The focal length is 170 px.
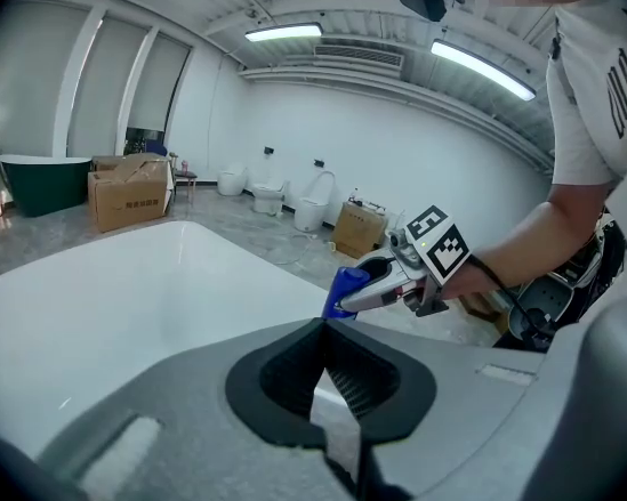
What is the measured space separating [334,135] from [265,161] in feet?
4.834

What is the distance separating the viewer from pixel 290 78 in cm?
238.4

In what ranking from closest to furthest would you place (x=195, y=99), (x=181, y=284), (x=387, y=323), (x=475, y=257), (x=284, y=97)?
(x=475, y=257), (x=181, y=284), (x=387, y=323), (x=195, y=99), (x=284, y=97)

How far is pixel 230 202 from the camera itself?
281.1 centimetres

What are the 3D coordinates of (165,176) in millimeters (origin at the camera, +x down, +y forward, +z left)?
(-743, 1396, 1557)

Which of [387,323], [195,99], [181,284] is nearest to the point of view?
[181,284]

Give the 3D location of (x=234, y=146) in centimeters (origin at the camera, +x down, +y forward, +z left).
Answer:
(-231.1, 332.5, 179.8)

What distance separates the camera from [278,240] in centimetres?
212.2

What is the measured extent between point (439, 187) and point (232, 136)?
4226 mm

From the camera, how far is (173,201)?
6.931 feet

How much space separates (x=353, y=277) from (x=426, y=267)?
9.9 cm

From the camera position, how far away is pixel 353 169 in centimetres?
269.7

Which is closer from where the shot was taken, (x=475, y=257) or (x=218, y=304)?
(x=475, y=257)

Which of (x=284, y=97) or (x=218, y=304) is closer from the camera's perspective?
(x=218, y=304)

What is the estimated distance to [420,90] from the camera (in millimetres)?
1553

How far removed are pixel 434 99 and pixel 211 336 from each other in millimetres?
3336

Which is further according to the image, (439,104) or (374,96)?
(374,96)

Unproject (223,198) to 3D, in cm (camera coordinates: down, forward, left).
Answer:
(-94.6, 290.0, 166.5)

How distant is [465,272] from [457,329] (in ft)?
6.806

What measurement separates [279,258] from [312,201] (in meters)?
1.359

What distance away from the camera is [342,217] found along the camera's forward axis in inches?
87.27

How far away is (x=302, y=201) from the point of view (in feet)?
8.263

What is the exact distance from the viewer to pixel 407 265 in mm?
220
